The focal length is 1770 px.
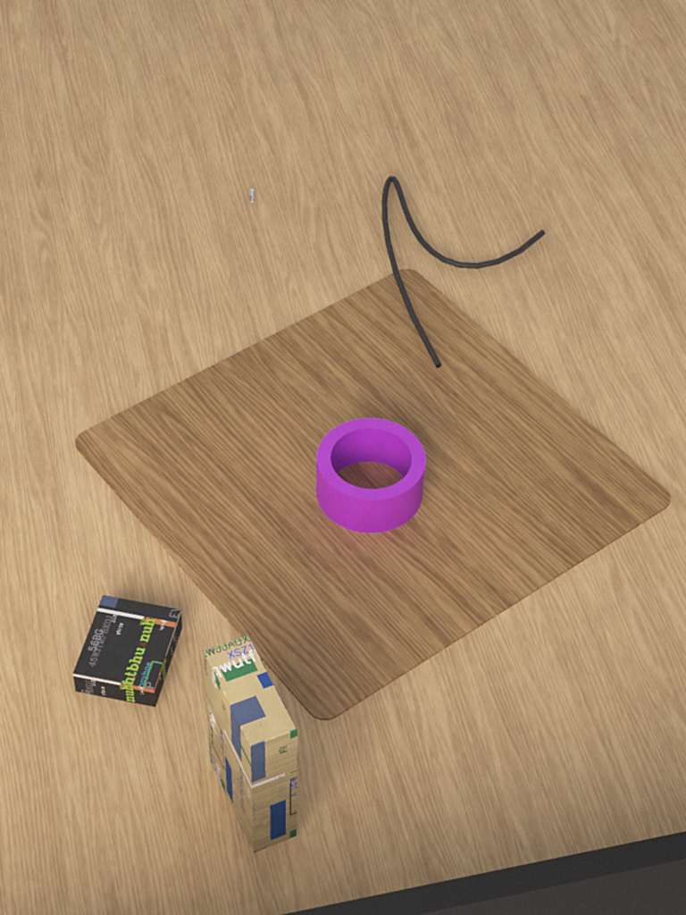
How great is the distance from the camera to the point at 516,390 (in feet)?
5.829

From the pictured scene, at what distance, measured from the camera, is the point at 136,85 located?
6.888 feet

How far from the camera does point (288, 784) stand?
137.5 centimetres

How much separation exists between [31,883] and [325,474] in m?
0.457

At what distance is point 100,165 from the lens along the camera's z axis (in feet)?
6.560

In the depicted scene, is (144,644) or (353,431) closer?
(144,644)

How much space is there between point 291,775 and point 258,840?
3.34 inches

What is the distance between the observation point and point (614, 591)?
1.615m

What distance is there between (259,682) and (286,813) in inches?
5.01

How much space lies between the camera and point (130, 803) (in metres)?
1.458

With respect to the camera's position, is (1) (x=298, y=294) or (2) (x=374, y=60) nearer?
(1) (x=298, y=294)

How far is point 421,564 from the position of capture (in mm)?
1627

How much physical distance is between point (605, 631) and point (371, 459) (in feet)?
0.938

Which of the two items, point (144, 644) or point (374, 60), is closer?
point (144, 644)

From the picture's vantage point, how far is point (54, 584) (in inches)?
63.21

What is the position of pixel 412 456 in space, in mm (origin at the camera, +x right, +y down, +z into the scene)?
(65, -1, 1651)

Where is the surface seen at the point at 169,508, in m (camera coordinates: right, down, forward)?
(-0.164, 0.048, 1.664)
